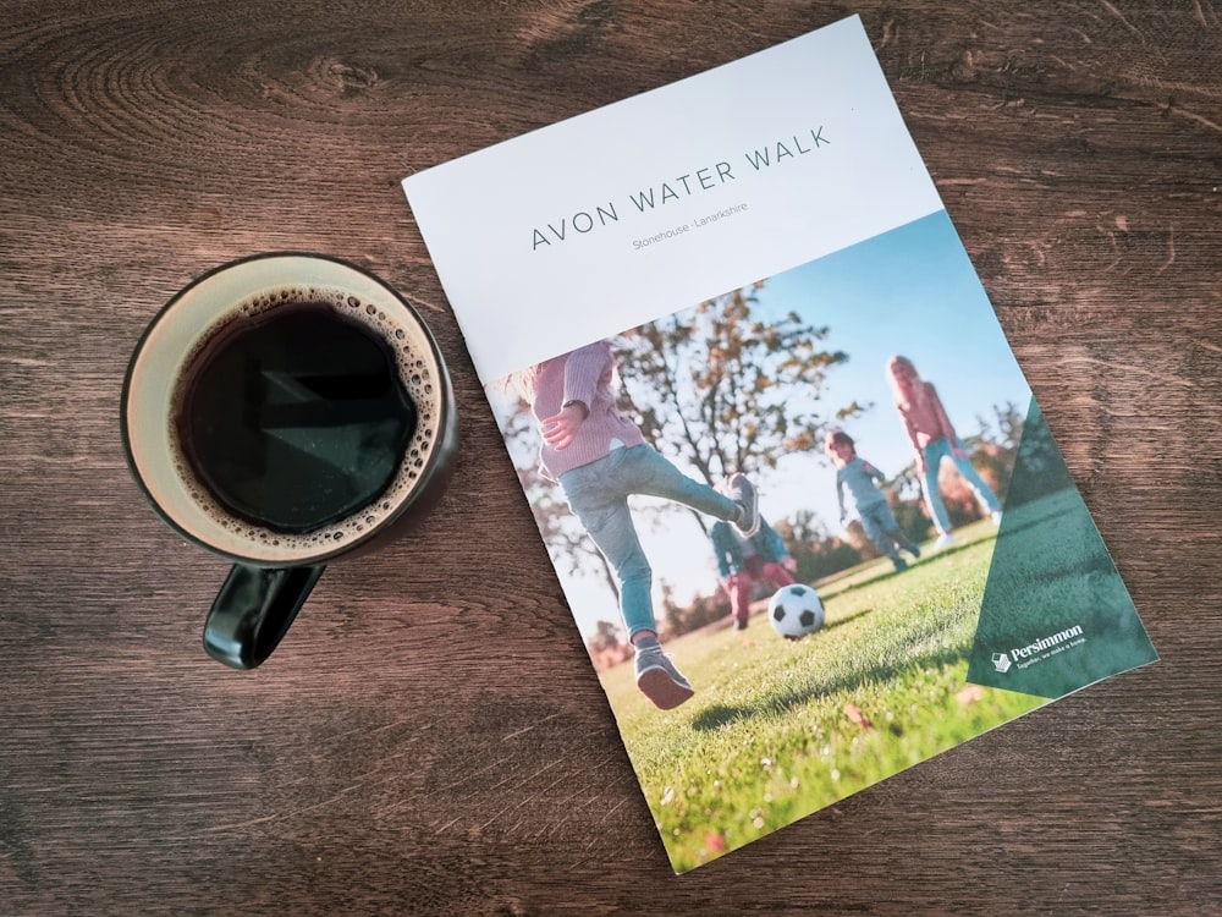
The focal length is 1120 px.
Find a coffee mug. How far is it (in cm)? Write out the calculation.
Pixel: (287, 428)
Endpoints: (240, 666), (320, 256)
Size in the image = sqrt((320 - 240)**2 + (666 - 256)**2) = 418 px
True size ~ 10.9 cm
Distance from the camera = focal length * true size / size in the image = 1120 * 10.9 / 418 = 29.2 cm
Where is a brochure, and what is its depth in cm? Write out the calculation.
Pixel: (770, 439)
Endpoints: (617, 103), (917, 757)
Size in the image = sqrt((917 - 617)**2 + (757 - 103)**2) = 720 px
True size ~ 21.2 cm
Distance from the camera = focal length * true size / size in the image = 1120 * 21.2 / 720 = 33.0 cm
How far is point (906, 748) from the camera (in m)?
0.320
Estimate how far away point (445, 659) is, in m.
0.321
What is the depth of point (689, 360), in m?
0.332
